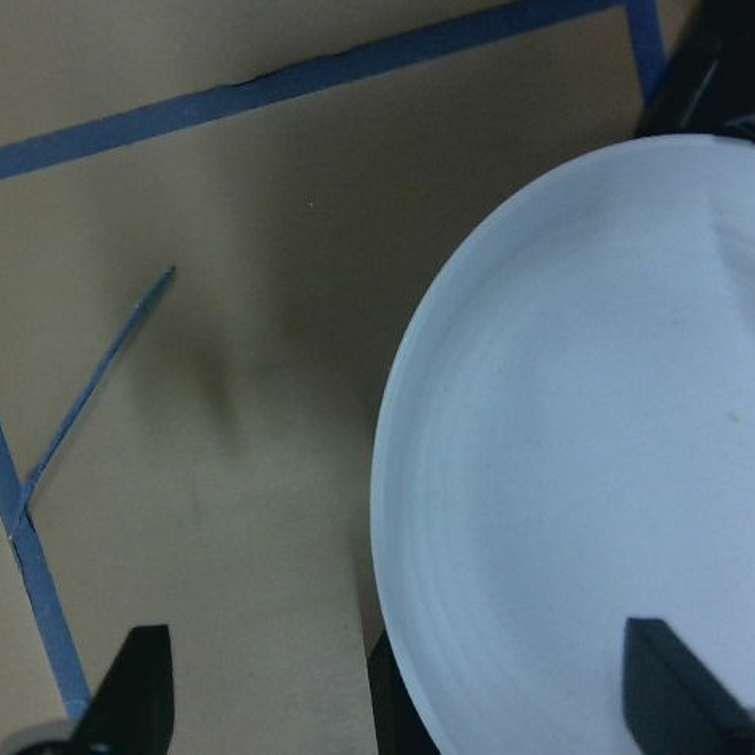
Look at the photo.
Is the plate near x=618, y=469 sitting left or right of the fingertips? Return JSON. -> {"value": "right"}
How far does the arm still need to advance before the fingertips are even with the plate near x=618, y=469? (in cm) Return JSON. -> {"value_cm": 5.9}
